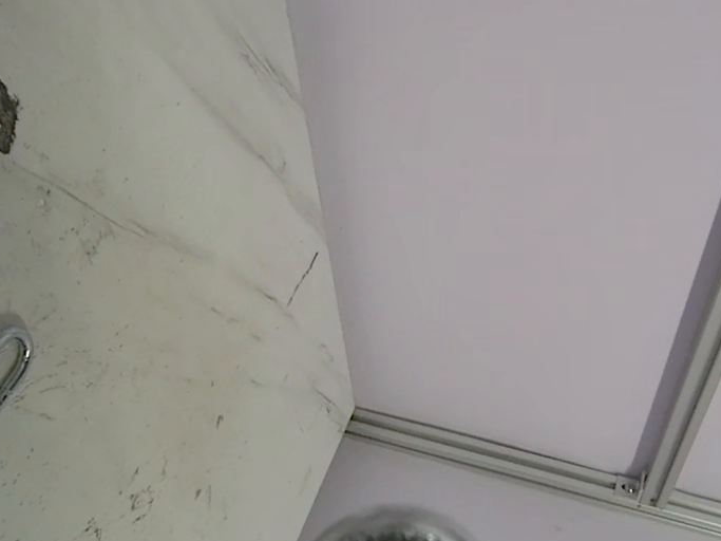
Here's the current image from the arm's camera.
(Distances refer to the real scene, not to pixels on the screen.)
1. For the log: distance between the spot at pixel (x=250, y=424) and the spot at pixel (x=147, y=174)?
They're about 26.4 cm apart.
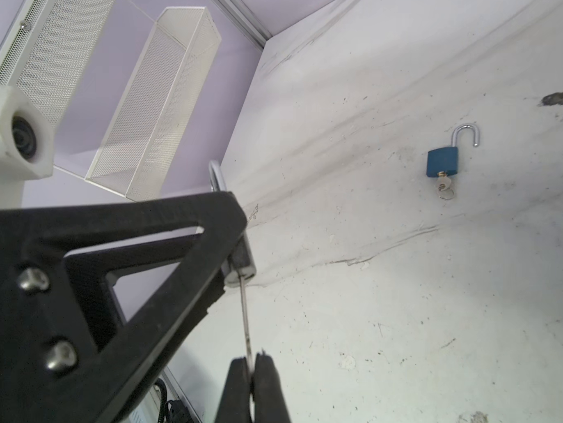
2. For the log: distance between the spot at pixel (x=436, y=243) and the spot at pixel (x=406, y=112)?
They're about 15.5 cm apart.
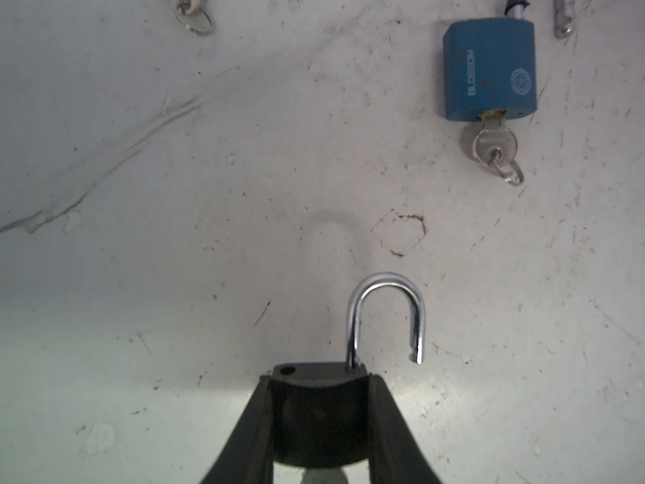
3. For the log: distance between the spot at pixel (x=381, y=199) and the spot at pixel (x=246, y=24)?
They're about 9.6 cm apart.
